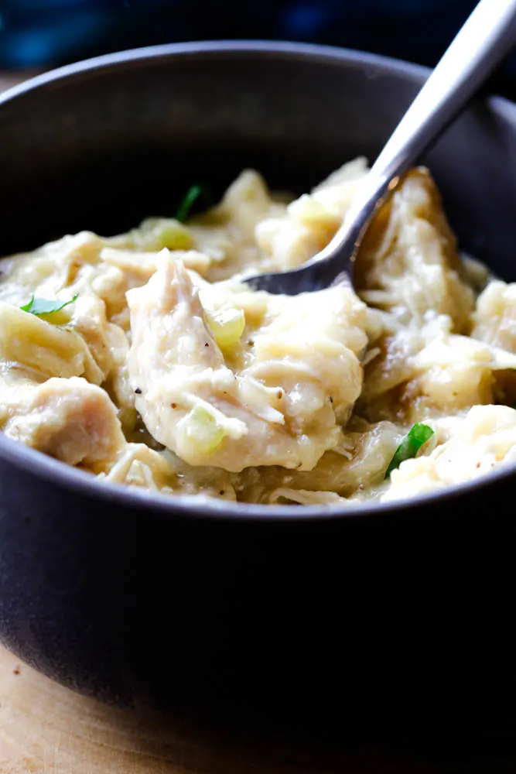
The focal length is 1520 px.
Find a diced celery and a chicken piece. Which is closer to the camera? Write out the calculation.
Diced celery: pixel (162, 234), depth ≈ 39.1 cm
Chicken piece: pixel (243, 374), depth ≈ 33.3 cm
Depths: 33.3 < 39.1
Closer: chicken piece
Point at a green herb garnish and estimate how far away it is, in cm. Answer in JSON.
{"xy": [409, 446], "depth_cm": 33.0}
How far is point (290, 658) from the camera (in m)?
0.280
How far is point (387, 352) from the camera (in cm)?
35.6
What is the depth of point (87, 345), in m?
0.340
